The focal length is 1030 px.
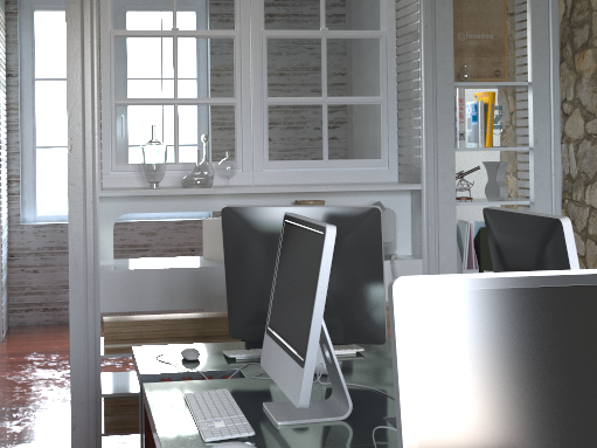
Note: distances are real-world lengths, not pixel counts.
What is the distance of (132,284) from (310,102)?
49.5 inches

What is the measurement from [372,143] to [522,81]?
853 millimetres

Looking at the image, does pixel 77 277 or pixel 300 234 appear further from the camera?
pixel 77 277

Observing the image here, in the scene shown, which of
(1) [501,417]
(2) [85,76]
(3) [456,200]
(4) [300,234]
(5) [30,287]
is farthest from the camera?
(5) [30,287]

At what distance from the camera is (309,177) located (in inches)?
200

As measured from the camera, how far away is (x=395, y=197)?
5.02 metres

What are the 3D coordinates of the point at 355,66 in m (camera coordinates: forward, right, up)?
(5.11, 0.28, 0.78)

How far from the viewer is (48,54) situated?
26.9 ft

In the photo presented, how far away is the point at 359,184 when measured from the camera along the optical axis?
4890mm

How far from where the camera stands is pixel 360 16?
5.10 m

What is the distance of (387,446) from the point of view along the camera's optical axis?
2337 millimetres

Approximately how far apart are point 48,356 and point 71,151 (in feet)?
9.33

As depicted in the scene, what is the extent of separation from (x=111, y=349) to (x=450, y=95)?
1935 millimetres

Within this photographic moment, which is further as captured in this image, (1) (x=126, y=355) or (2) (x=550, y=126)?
(2) (x=550, y=126)

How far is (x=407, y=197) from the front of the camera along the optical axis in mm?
5037

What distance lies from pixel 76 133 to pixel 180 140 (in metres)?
0.61

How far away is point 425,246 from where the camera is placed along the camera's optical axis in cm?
487

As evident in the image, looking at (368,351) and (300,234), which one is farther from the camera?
(368,351)

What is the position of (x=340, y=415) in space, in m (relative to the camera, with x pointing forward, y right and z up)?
(2.55, 0.10, -0.46)

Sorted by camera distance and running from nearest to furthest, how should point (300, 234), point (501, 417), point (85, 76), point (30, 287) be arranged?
point (501, 417) → point (300, 234) → point (85, 76) → point (30, 287)

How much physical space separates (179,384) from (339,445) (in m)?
0.72

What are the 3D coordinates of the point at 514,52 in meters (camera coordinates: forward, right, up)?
(5.43, 1.13, 0.90)

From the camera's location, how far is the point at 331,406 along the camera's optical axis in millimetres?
2644
